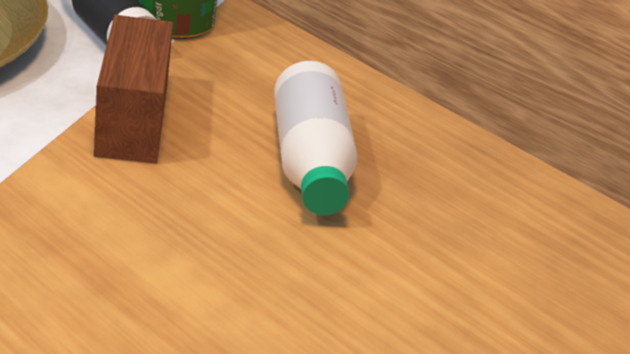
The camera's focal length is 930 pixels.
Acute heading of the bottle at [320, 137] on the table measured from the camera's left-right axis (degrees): 85
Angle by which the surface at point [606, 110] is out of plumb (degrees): 0
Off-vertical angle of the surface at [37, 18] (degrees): 51
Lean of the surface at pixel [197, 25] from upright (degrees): 0
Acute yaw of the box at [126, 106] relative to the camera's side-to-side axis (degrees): 86
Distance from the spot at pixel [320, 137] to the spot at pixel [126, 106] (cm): 12.8
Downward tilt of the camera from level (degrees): 34
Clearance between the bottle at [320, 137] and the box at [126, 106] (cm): 7.9
